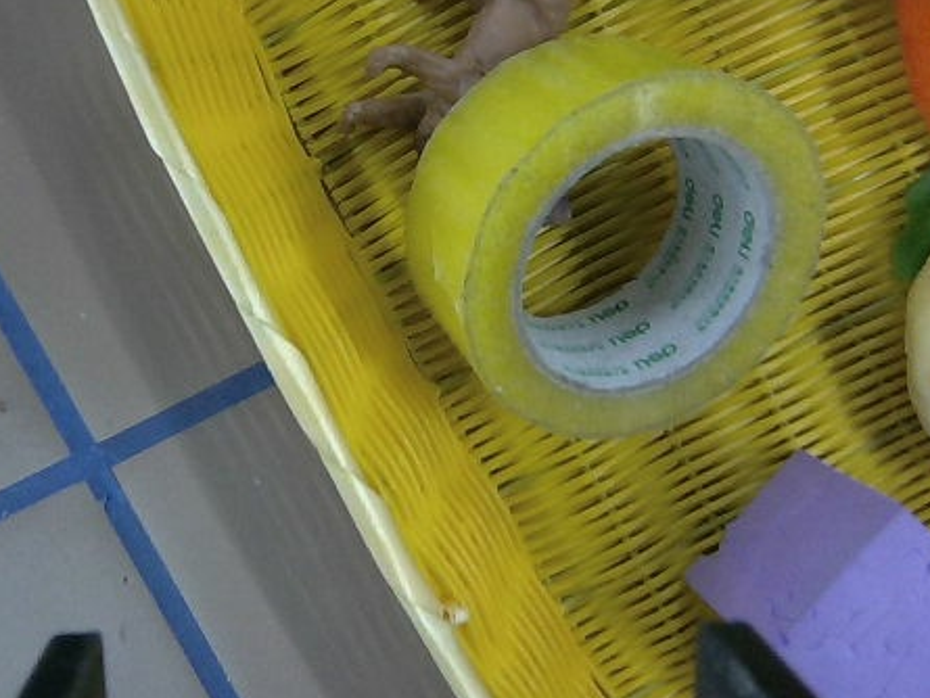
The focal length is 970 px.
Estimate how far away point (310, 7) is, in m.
0.323
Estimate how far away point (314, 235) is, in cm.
31.7
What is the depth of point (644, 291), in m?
0.324
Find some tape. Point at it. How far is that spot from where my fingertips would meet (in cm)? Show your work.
Where the fingertips would meet: pixel (393, 646), depth ≈ 16.0 cm
Tape: pixel (625, 364), depth ≈ 29.9 cm
Ahead = object depth - fingertip depth = 29.9 - 16.0 = 13.9 cm
Right of the fingertips ≈ 8.2 cm
Down from the fingertips ≈ -3.7 cm
Straight-line distance = sqrt(ahead^2 + right^2 + down^2) = sqrt(13.9^2 + 8.2^2 + (-3.7)^2) = 16.6 cm
